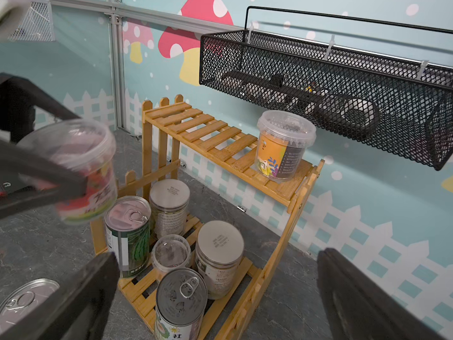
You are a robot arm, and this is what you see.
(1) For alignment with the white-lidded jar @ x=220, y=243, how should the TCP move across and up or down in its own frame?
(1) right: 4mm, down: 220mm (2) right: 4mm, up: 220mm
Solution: (1) right: 4mm, down: 220mm
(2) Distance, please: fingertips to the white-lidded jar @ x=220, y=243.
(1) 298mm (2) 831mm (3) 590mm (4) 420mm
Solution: (1) 298mm
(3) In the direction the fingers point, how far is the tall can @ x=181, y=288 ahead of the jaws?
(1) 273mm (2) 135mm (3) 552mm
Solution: (2) 135mm
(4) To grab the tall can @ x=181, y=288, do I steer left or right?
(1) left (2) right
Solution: (1) left
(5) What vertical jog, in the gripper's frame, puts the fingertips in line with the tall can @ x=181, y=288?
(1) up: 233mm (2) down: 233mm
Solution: (2) down: 233mm
